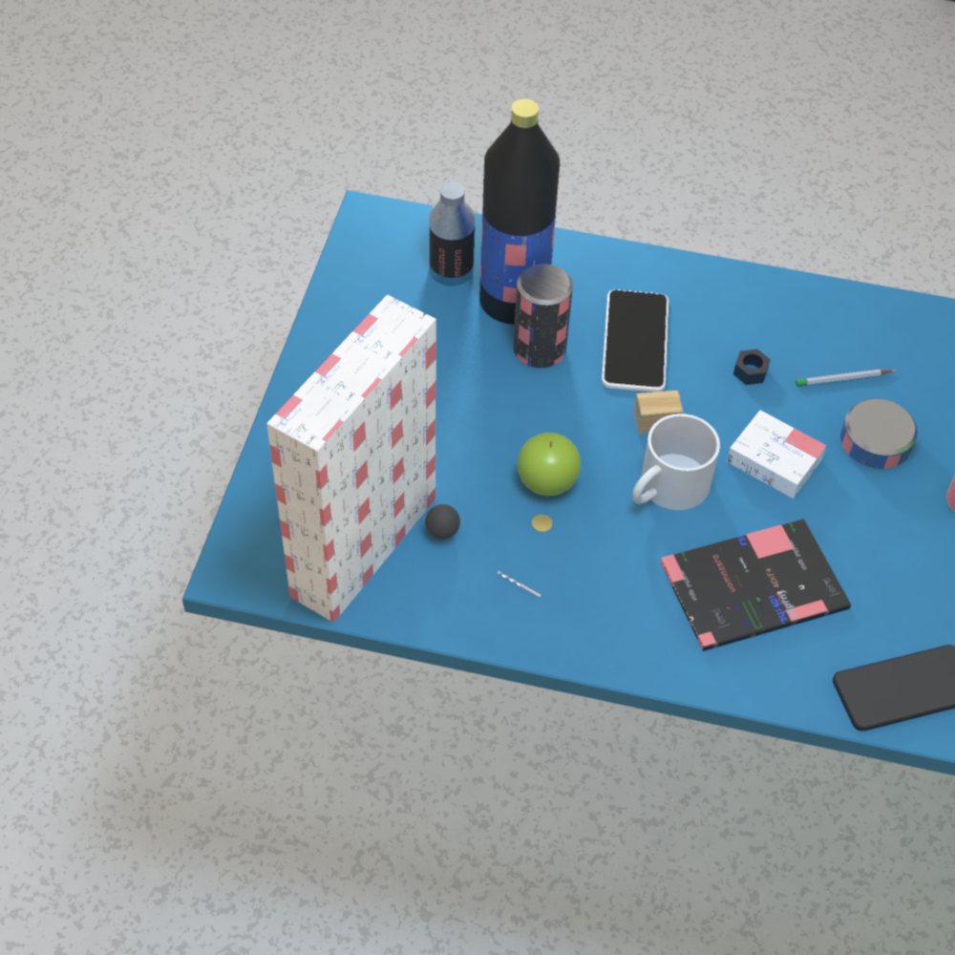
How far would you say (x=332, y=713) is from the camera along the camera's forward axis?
2539 millimetres

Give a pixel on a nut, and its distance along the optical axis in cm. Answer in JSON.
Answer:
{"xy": [753, 360], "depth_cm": 196.4}

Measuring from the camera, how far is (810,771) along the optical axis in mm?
2498

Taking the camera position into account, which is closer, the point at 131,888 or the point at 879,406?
the point at 879,406

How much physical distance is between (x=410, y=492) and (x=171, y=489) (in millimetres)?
1136

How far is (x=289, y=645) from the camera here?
261.2 centimetres

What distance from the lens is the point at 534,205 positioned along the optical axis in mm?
1842

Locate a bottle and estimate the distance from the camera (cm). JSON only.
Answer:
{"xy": [452, 237], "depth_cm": 196.9}

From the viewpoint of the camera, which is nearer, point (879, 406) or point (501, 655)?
point (501, 655)

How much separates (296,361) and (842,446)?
0.668 m

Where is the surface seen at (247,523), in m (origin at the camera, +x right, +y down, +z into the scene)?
(-0.261, 0.053, 1.813)

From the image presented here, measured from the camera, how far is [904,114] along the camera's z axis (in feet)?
11.242

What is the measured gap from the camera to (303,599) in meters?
1.739

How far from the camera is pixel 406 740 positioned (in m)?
2.514

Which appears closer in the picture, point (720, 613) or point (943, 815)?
point (720, 613)

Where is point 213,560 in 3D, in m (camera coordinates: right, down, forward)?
(-0.295, 0.092, 1.782)

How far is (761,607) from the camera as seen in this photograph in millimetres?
1749

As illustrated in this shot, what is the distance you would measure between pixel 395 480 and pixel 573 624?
25.1 cm

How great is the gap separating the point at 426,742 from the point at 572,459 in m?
0.852
